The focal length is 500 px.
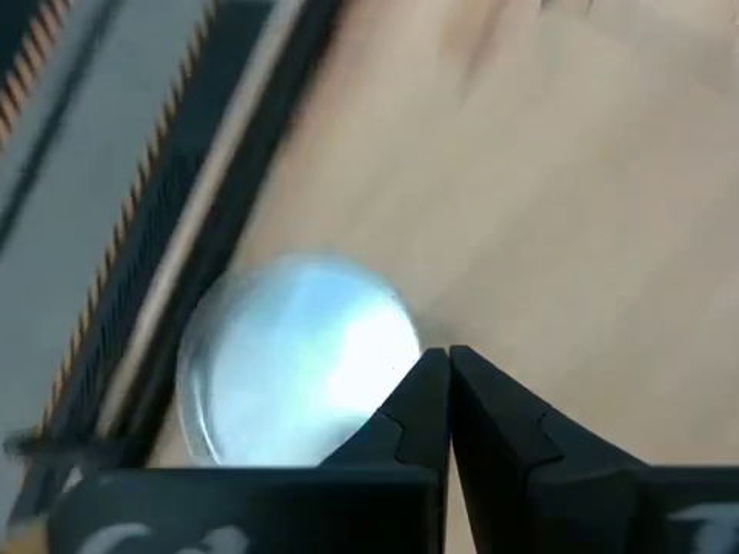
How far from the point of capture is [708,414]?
0.175 metres

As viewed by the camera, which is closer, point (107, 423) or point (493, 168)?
point (493, 168)

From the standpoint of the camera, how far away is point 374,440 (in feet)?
0.211

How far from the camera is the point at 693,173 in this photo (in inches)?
7.65

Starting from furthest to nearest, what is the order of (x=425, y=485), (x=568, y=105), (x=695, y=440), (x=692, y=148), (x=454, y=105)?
(x=454, y=105), (x=568, y=105), (x=692, y=148), (x=695, y=440), (x=425, y=485)

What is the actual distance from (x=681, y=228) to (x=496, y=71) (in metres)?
0.109

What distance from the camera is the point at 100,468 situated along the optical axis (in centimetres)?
27.5

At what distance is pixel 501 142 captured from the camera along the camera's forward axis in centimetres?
22.4

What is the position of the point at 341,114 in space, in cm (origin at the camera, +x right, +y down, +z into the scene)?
(-1.7, -9.8, 30.4)

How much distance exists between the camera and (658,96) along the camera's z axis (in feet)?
0.673

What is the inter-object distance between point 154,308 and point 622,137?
25.8cm

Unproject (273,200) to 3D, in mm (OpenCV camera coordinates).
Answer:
(-57, -46, 305)

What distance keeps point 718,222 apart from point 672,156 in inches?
1.29

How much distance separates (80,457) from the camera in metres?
0.273

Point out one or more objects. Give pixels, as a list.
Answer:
- can [297,382]

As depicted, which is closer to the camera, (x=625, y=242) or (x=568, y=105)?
(x=625, y=242)

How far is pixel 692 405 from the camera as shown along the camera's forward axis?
17.8 centimetres

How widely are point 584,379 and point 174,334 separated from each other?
22.2 cm
